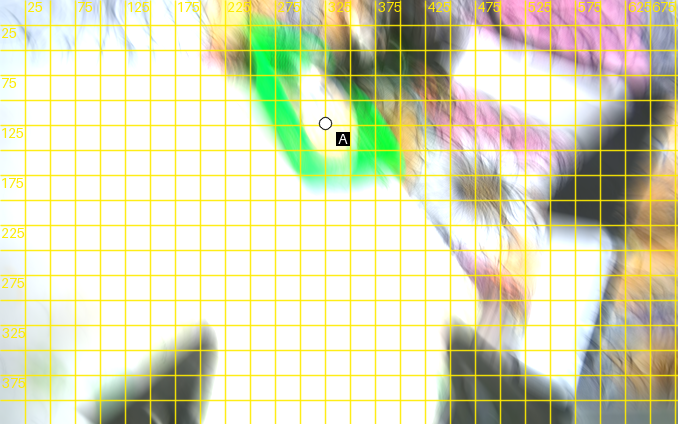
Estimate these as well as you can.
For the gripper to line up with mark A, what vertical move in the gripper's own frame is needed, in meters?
Up by 0.010 m
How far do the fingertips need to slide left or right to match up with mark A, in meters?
Left by 0.003 m
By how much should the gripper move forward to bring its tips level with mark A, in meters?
About 0.436 m
